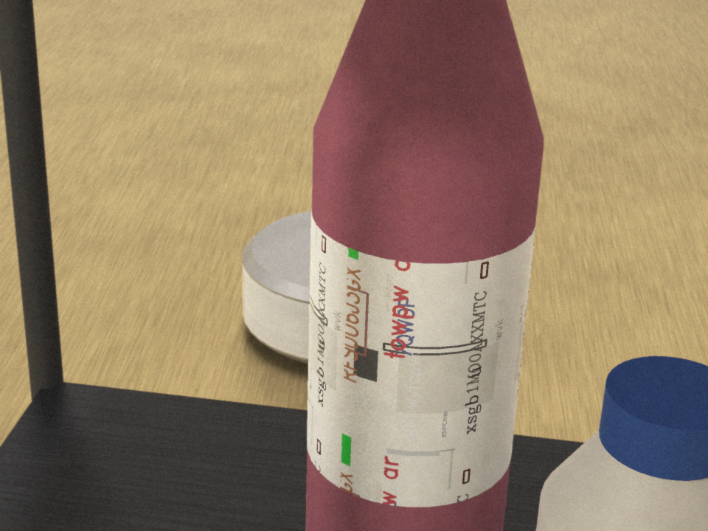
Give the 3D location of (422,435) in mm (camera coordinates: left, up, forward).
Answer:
(-18, -45, 348)

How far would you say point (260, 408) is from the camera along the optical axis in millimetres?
471

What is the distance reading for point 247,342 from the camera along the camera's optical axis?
1.784 feet

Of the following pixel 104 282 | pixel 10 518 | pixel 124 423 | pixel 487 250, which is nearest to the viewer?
pixel 487 250

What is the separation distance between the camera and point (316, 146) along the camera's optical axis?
0.335 meters

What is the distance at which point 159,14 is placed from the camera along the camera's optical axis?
95.6 cm

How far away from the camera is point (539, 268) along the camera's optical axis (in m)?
0.613

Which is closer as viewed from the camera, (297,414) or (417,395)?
(417,395)

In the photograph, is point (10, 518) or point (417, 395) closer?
point (417, 395)

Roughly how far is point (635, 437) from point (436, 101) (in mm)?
92

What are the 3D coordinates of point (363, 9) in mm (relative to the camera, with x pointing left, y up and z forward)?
(-2, 63, 324)

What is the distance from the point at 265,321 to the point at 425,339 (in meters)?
0.203

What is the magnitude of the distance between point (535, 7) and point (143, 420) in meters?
0.636

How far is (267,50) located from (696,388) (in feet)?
2.096

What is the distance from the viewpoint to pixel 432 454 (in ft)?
1.152

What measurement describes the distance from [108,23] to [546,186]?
15.19 inches

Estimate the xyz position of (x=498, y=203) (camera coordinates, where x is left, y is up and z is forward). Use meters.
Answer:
(-0.036, 0.015, 0.323)

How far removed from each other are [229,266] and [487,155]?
0.303 m

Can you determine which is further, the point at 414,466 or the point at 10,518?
the point at 10,518

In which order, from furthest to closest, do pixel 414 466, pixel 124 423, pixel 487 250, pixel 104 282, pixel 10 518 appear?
pixel 104 282 → pixel 124 423 → pixel 10 518 → pixel 414 466 → pixel 487 250

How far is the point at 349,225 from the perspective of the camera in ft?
1.077

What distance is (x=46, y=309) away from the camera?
0.465 m

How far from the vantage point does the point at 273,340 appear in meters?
0.530
